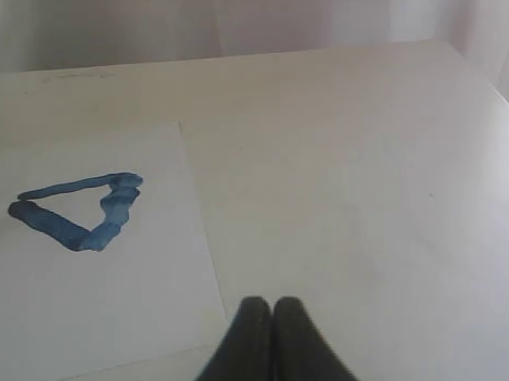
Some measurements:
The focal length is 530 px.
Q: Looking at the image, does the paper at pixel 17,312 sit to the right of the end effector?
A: Nope
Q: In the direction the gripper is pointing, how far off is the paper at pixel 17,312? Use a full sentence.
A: The approach-axis offset between the TCP and the paper at pixel 17,312 is 20.6 cm.
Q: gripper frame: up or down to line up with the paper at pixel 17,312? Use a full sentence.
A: To aim directly at the paper at pixel 17,312, the end effector must shift, in its own frame, down.
